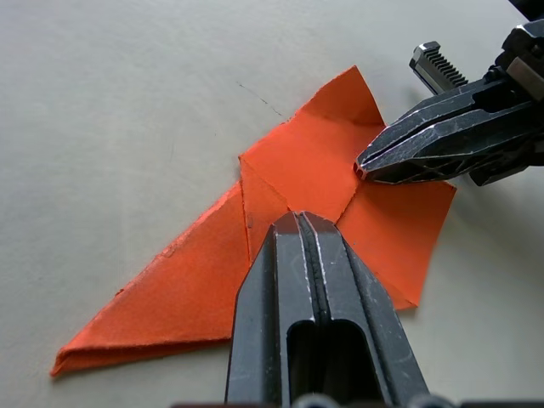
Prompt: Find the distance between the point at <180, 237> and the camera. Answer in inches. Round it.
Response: around 4 in

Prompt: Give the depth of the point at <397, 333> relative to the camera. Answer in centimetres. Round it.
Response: around 6 cm

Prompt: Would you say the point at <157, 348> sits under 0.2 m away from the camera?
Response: yes

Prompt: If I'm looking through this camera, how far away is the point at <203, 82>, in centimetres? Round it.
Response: around 15 cm

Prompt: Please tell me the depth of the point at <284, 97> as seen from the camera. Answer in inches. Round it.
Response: around 6 in

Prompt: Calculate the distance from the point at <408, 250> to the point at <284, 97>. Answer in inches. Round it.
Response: around 4 in

